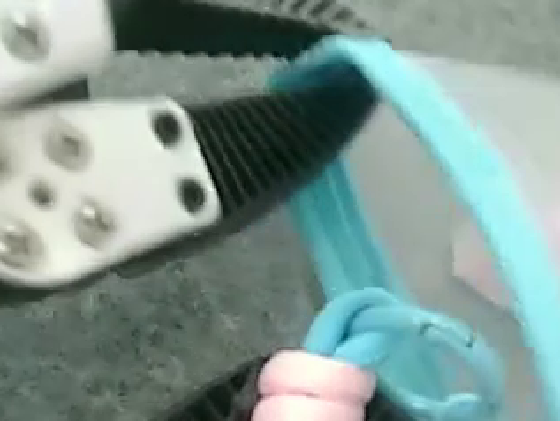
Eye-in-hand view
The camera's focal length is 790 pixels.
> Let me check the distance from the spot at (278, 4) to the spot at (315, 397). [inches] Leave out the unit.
3.0
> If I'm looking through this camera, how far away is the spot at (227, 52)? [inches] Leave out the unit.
6.1
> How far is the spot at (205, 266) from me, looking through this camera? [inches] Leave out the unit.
10.2
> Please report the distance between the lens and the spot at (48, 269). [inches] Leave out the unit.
3.9
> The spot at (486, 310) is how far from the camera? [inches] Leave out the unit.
10.1
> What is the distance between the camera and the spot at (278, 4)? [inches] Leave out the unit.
6.0
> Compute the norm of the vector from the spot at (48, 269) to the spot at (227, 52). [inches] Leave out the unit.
2.7
